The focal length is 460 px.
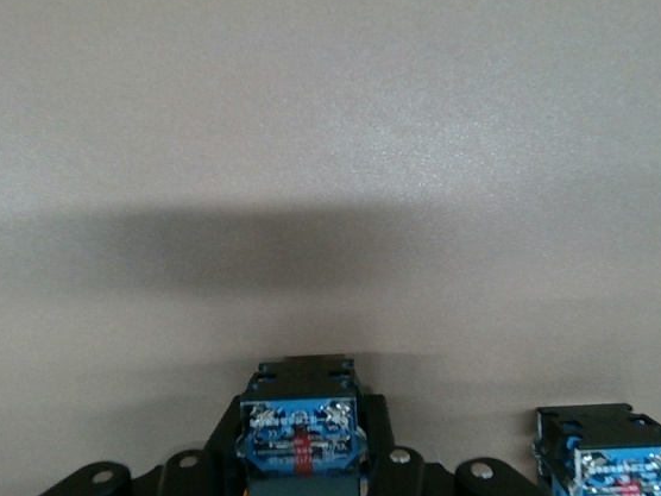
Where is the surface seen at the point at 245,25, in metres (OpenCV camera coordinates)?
(-0.027, -0.070, 0.144)

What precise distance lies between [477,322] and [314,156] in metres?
0.08

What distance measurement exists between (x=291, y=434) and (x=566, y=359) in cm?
9.5

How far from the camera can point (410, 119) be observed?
14.6 cm

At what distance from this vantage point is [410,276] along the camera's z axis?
0.15m

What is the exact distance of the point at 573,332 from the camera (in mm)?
152

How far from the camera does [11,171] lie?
15.2 centimetres

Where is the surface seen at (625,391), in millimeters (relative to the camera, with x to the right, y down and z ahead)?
(101, 49, 153)

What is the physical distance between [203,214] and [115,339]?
0.05m

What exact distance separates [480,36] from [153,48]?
10.3 cm

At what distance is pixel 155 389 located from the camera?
6.24 inches

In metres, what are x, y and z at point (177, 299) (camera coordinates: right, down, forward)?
(-0.051, 0.017, 0.155)

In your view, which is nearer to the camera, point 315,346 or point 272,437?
point 272,437

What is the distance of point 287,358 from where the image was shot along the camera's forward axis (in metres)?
0.16

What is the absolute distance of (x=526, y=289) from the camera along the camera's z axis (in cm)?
15.1

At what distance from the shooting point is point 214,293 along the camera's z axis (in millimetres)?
154

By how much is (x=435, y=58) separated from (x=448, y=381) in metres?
0.10

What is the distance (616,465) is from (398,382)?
2.62 inches

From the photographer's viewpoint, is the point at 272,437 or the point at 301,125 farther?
the point at 301,125

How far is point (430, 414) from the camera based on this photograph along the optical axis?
0.513 ft

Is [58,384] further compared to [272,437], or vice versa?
[58,384]
